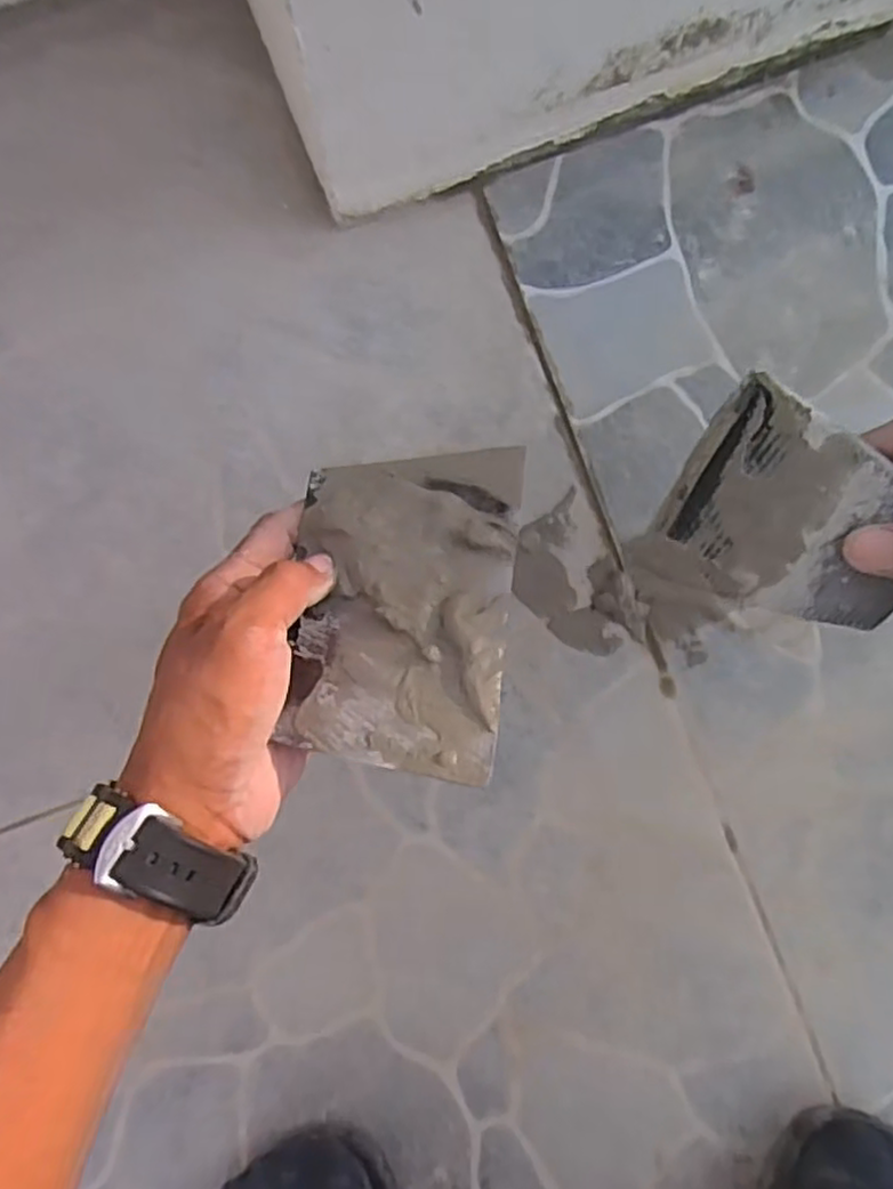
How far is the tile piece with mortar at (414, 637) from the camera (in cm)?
31.1
